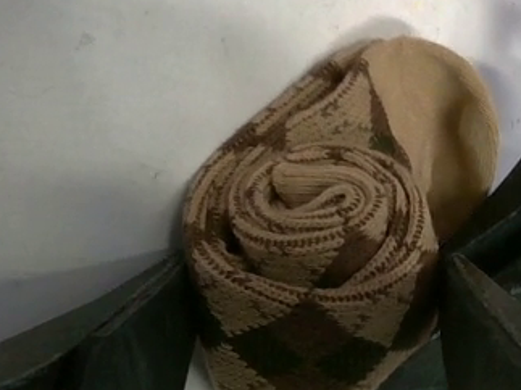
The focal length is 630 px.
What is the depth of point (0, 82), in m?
0.11
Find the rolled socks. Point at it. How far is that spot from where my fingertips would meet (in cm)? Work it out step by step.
Where the fingertips would meet: at (316, 264), depth: about 14.9 cm
Rolled socks: at (312, 266), depth: about 13.5 cm
Forward = object depth - fingertip depth = 13.5 - 14.9 = -1.4 cm
Right of the fingertips: about 0.0 cm
Down from the fingertips: about -0.1 cm
Total distance = sqrt(forward^2 + right^2 + down^2) = sqrt((-1.4)^2 + 0.0^2 + (-0.1)^2) = 1.4 cm
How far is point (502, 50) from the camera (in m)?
0.26
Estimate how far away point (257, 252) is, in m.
0.14
